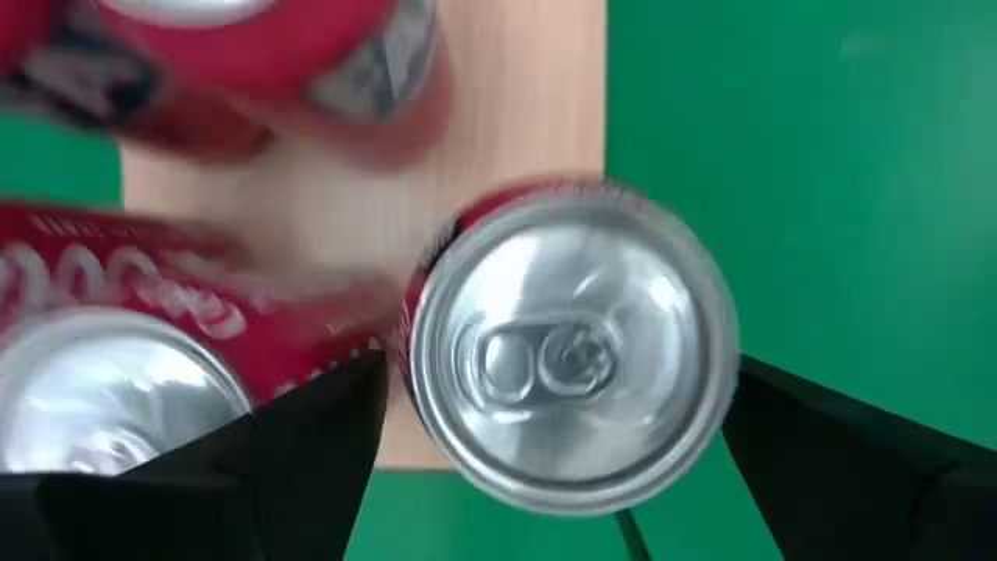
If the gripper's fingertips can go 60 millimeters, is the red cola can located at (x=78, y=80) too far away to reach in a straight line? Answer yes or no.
Yes.
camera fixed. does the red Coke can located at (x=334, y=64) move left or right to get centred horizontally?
Right.
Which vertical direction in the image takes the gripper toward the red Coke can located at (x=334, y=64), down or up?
Up.
